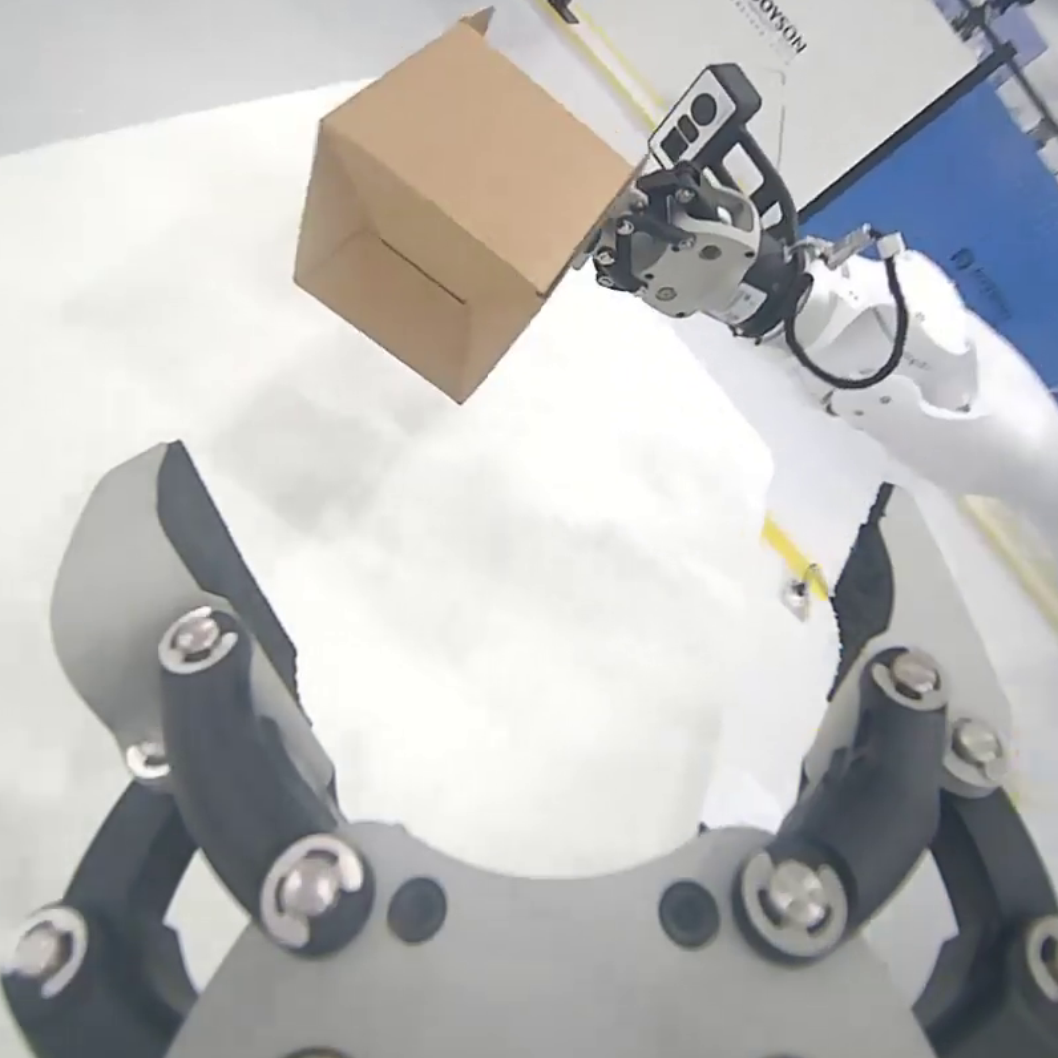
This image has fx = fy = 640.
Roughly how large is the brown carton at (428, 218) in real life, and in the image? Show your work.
Real span: about 10.7 cm
Edges: (351, 324), (530, 79)
Span in pixels = sqrt((530 - 351)^2 + (324 - 79)^2) = 303 px
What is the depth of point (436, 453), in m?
0.438
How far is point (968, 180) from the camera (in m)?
2.544
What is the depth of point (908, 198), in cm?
267.7
